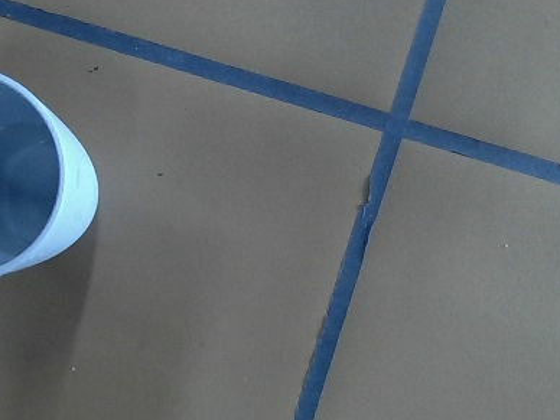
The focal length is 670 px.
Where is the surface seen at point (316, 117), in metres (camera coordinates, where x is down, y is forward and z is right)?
(-0.048, 0.351, 0.019)

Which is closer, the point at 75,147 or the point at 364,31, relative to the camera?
the point at 75,147

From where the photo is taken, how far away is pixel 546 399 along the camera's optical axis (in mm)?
349

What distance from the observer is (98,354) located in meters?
0.340

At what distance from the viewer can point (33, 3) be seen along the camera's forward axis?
1.139 ft

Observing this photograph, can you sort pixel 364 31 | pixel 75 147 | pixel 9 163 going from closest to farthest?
1. pixel 75 147
2. pixel 9 163
3. pixel 364 31

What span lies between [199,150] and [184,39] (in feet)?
0.192

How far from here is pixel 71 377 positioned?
0.339 m

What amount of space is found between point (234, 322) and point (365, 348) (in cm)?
6.9

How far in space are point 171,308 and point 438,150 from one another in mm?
160

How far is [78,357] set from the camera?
339 millimetres

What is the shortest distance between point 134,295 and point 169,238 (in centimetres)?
3.5

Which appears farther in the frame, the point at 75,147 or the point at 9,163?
the point at 9,163

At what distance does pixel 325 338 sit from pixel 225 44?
161 mm

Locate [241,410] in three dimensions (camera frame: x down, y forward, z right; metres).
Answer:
(0.104, 0.342, -0.020)

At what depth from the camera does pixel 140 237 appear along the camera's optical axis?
1.128 feet

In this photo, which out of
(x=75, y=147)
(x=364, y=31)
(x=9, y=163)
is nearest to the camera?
(x=75, y=147)

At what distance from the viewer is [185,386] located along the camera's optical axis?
0.341 m

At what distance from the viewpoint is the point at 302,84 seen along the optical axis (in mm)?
351

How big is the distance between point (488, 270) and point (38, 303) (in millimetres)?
234

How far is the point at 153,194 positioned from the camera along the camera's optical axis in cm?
34.5

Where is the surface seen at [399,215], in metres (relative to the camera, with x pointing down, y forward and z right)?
(0.003, 0.350, 0.061)
